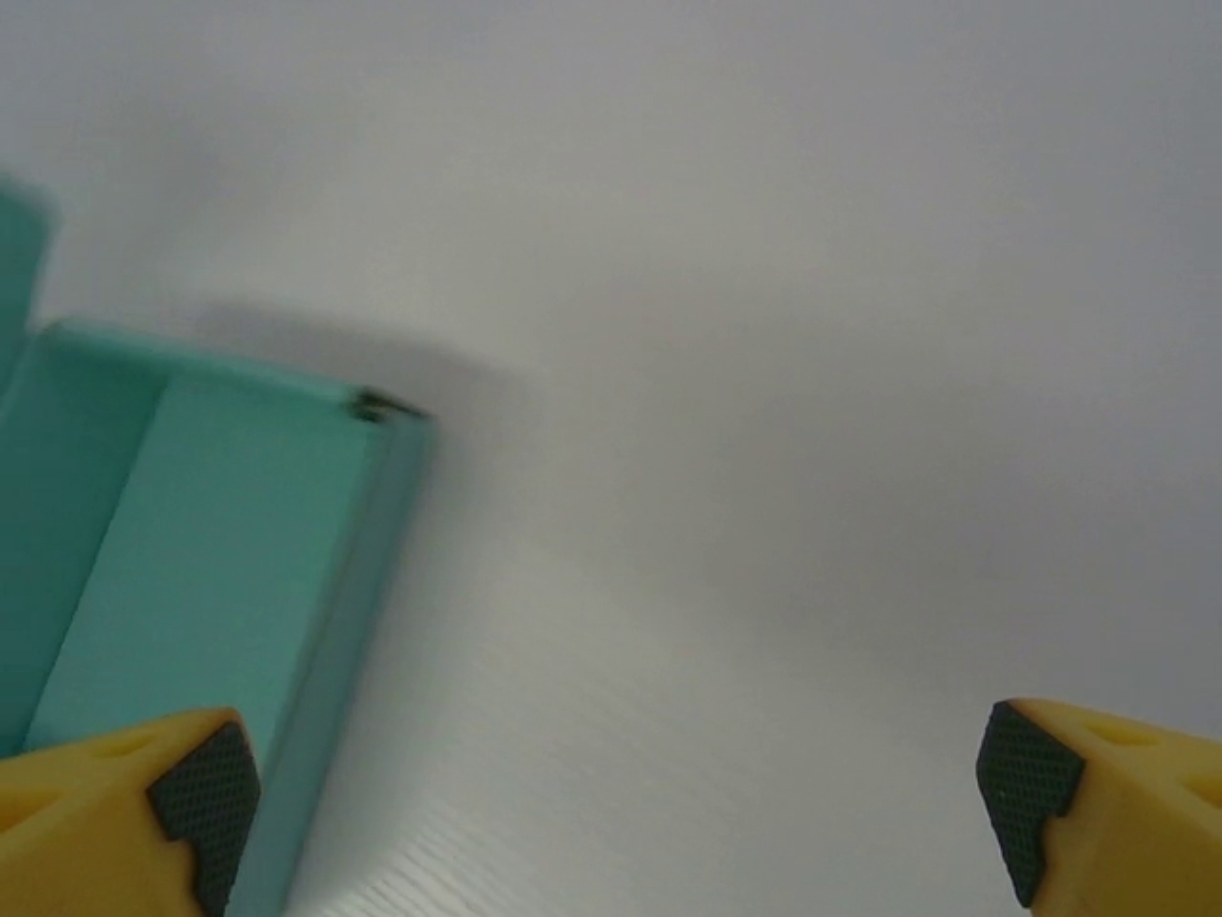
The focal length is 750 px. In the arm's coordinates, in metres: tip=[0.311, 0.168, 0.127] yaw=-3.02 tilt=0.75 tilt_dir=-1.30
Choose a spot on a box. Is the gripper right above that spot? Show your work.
Box: at (191, 574)
Spot straight below the gripper: (681, 706)
Offset right in the image ≈ -0.152 m
Offset up in the image ≈ 0.039 m
Image right, in the arm's axes = (cos(yaw), sin(yaw)) = (cos(-3.02), sin(-3.02)) = (-0.993, -0.121)
Image up, in the arm's axes = (-sin(yaw), cos(yaw)) = (0.121, -0.993)
Move = offset right × image right + offset up × image up = -0.152 × (-0.993, -0.121) + 0.039 × (0.121, -0.993) = (0.156, -0.020) m
Target = tip + move = (0.311, 0.168) + (0.156, -0.020) = (0.467, 0.148) m
Length of the move = √(0.156² + (-0.020)²) = 0.157 m
Lined up (within 0.02 m)? 0.157 ≥ 0.02, so no
